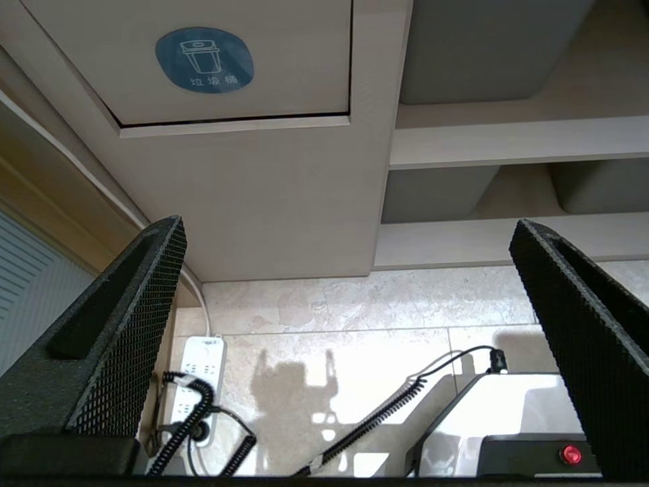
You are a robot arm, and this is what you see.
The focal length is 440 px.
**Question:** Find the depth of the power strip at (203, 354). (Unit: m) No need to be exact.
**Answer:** approximately 0.97m

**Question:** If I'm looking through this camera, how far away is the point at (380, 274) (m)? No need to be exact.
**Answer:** approximately 1.05m

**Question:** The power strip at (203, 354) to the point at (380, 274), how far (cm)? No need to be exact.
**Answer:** approximately 45cm

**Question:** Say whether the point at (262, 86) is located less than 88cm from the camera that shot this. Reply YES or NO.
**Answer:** YES

